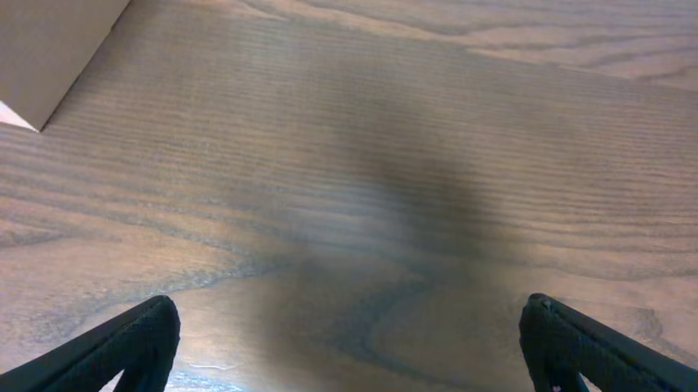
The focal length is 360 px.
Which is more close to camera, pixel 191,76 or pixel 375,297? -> pixel 375,297
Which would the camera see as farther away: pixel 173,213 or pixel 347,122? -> pixel 347,122
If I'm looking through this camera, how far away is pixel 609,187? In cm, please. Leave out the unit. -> 23.4
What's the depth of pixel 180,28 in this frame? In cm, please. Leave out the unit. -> 24.7
